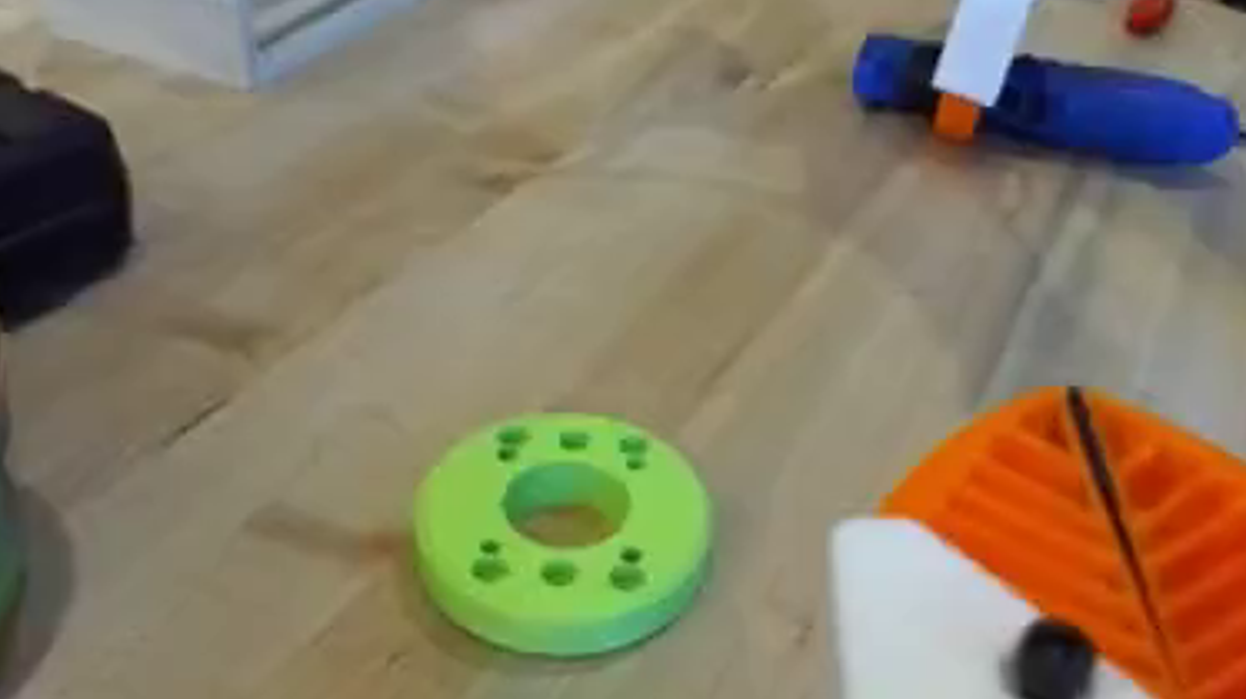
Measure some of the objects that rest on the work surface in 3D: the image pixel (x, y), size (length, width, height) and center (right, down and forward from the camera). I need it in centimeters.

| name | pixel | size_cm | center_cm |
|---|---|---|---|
| green plastic ring | [518, 594] | [8.5, 8.2, 2.0] | [-1.8, 5.8, 37.1] |

